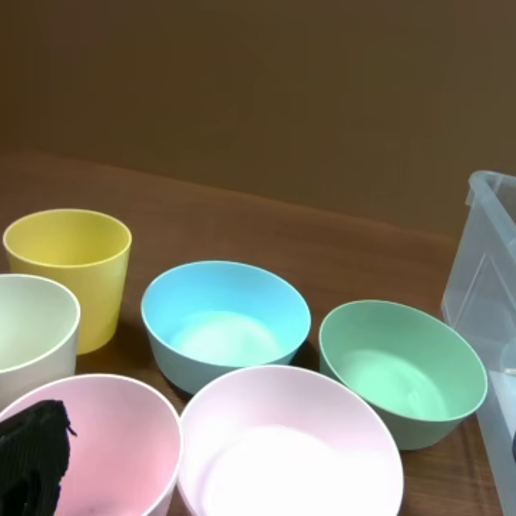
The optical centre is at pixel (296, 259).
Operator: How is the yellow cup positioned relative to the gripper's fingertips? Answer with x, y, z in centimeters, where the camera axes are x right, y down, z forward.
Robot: (-16.4, -4.4, 23.9)
